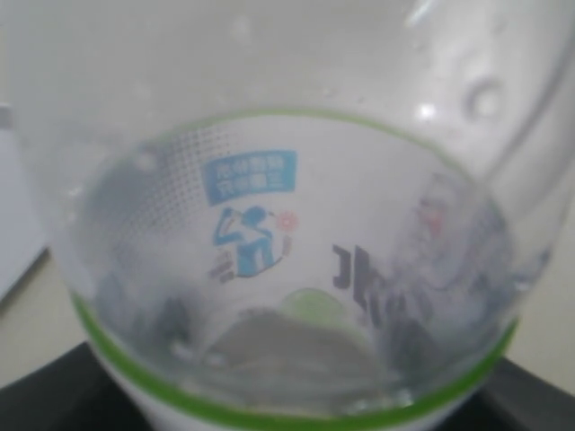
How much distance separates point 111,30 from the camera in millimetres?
318

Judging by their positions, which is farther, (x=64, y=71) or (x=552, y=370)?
(x=64, y=71)

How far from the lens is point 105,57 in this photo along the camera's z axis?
1.042 ft

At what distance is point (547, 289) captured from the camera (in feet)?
0.736

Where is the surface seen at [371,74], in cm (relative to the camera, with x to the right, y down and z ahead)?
(6.4, -9.1, 33.3)

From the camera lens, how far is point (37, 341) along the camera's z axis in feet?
0.738

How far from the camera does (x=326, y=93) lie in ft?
1.085

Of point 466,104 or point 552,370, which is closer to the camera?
point 552,370

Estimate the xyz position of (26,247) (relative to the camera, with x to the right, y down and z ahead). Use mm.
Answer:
(-154, 31, 266)

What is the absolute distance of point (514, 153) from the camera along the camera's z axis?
0.312 meters

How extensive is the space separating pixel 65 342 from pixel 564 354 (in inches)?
9.36

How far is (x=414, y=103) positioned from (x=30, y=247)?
274 millimetres

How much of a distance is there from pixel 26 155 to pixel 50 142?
0.72 inches

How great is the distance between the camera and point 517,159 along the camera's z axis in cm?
31.0

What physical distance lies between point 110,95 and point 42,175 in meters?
0.071

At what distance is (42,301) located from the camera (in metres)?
0.241

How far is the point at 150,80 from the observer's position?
319 millimetres

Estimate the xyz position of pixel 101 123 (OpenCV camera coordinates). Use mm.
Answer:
(-129, -51, 313)

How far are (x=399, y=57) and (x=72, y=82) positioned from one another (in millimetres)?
238

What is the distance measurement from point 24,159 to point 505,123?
0.339 m

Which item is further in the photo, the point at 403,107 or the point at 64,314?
the point at 403,107
